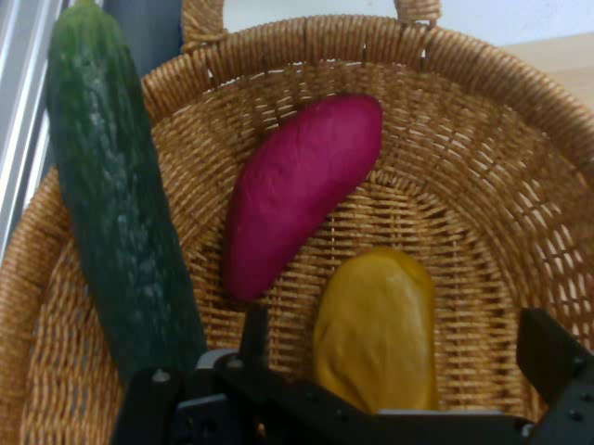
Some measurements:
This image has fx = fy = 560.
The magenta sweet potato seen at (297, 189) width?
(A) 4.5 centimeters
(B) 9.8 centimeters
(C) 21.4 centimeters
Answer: A
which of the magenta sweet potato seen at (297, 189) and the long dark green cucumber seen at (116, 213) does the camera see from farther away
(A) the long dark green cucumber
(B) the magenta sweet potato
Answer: B
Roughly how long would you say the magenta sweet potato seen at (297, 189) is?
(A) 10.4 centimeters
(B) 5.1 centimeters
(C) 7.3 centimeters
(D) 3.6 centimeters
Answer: A
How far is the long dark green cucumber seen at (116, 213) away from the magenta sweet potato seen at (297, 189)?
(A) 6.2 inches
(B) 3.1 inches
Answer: B
